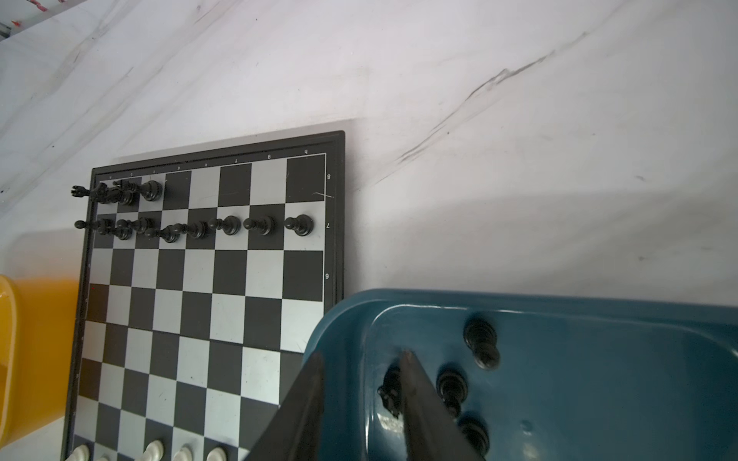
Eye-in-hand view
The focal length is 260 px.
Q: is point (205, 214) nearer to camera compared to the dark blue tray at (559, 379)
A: No
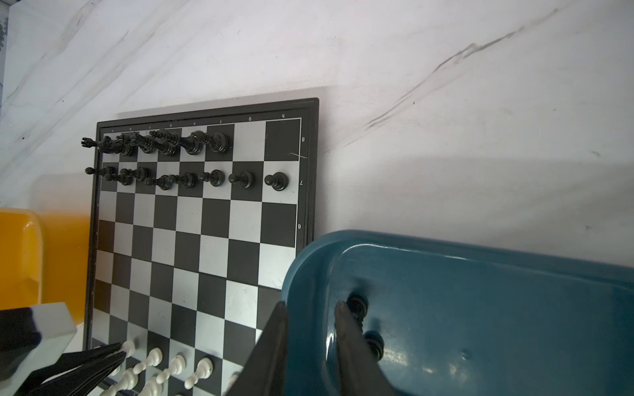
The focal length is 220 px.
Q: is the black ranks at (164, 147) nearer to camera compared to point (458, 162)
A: No
